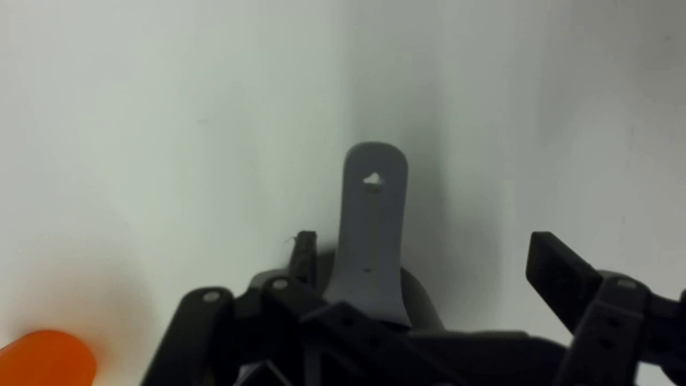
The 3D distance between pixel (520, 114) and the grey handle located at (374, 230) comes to 11.9 centimeters.
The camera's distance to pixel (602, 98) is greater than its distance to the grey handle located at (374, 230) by 6.2 centimeters.
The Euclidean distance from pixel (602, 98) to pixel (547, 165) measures 4.5 centimeters.
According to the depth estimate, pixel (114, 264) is 22.9 centimeters from the camera.
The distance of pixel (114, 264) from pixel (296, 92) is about 14.6 centimeters.
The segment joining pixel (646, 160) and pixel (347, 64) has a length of 18.2 centimeters.
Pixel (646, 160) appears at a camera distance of 22.9 centimeters.
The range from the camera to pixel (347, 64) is 20.0 centimeters.
